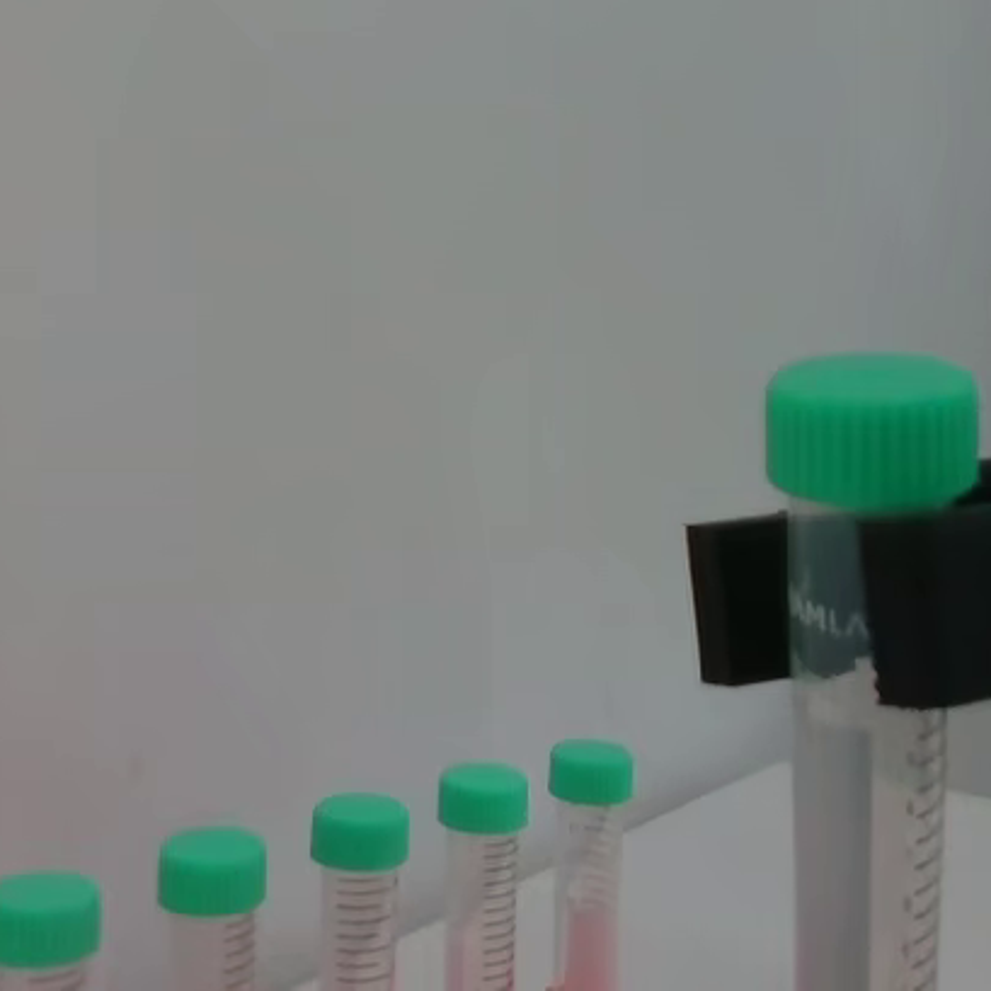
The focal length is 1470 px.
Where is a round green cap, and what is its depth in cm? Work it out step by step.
Location: (207, 868)
Edges: (158, 872), (265, 872)
Size in pixels = 265 - 158 = 107 px
Real size ≈ 2.1 cm
Depth = focal length · real size / size in pixels = 1470 · 2.1 / 107 = 28.9 cm
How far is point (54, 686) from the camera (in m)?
0.45
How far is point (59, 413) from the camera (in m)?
0.44
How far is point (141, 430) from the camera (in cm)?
46.9
